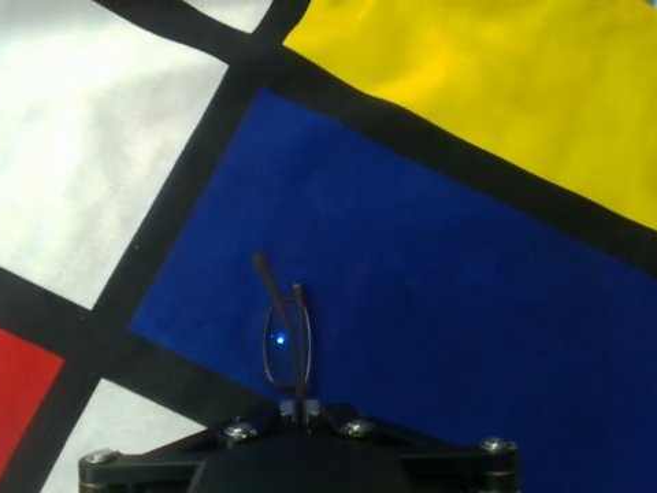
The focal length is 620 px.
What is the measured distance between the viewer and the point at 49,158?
1.087 feet

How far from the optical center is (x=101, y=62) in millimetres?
348

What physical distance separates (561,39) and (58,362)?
0.349 meters

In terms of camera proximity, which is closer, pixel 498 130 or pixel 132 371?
pixel 132 371

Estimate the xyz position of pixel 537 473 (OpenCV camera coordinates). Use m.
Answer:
(0.109, 0.119, 0.330)

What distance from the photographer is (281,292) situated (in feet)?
1.094

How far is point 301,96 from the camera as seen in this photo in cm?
36.1

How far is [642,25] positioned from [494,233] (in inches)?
6.90

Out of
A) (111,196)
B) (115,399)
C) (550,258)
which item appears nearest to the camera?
(115,399)

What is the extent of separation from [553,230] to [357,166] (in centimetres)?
12.0

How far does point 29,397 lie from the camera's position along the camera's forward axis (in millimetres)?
303

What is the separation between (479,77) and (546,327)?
0.154 metres

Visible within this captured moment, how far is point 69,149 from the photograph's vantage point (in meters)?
0.334

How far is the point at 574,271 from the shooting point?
0.360 metres

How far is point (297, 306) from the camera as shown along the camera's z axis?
33.1 centimetres

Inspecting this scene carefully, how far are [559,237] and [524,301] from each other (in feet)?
0.147

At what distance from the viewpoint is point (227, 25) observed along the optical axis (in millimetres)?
364

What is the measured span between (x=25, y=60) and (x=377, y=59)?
0.660ft

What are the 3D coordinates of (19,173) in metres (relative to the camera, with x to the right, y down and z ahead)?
(-0.165, -0.039, 0.327)

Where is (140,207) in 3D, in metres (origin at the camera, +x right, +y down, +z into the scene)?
(-0.102, -0.021, 0.332)

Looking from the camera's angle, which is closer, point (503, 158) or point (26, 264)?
point (26, 264)

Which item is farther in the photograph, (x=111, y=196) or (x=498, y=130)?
(x=498, y=130)

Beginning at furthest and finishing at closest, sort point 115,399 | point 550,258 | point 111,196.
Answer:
point 550,258
point 111,196
point 115,399
